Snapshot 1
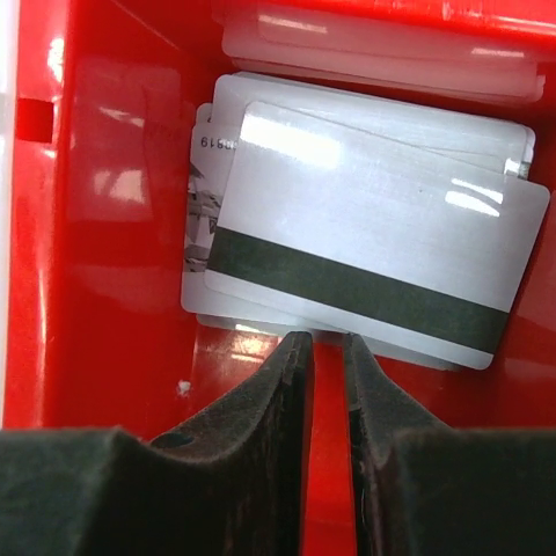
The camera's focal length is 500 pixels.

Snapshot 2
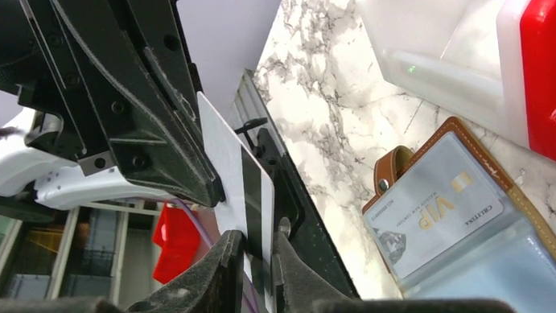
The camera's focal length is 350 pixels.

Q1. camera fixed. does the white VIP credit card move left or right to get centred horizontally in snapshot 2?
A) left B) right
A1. A

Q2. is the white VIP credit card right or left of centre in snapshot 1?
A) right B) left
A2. A

